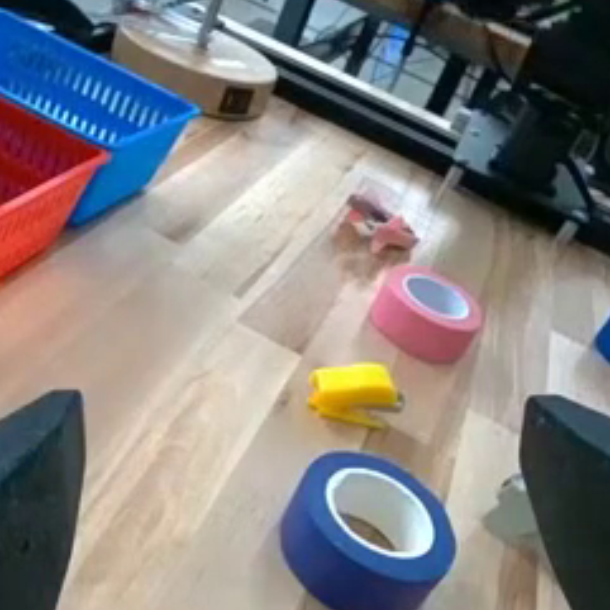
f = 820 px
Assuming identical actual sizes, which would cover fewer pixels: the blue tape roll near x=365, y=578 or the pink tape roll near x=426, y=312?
the pink tape roll
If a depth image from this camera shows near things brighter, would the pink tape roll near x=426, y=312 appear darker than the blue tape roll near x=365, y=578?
yes
